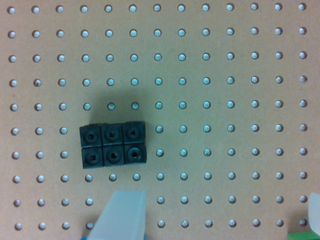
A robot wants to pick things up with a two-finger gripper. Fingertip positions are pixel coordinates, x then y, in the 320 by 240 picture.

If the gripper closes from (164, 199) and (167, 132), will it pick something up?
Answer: No

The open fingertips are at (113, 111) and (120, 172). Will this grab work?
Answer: Yes

